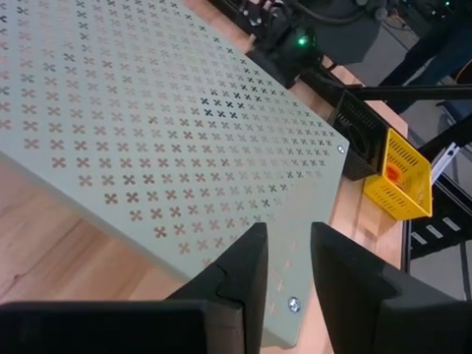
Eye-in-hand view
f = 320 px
<question>How far does the arm still need to advance before the fingertips are even with the yellow bin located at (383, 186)?
(A) 178 millimeters (B) 1825 millimeters (C) 840 millimeters (D) 387 millimeters</question>
<answer>D</answer>
<question>Measure the sideways offset of the yellow bin from the jaws.
(A) 186 millimeters to the left (B) 186 millimeters to the right</question>
<answer>B</answer>
